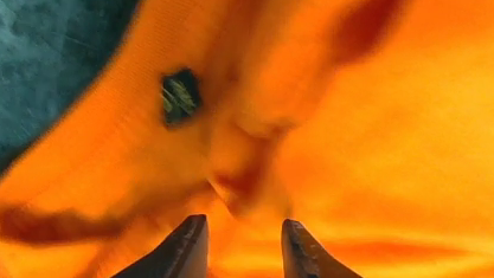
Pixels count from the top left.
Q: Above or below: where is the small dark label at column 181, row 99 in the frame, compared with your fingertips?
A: In the frame, the small dark label at column 181, row 99 is above the fingertips.
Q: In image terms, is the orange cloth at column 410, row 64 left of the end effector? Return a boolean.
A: False
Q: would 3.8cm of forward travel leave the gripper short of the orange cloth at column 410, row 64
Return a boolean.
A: False
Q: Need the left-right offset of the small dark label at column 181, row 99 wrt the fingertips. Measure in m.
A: Just about 0.017m to the left.
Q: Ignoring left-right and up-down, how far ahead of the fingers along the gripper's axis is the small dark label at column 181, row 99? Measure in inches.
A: About 0.6in, forward only.
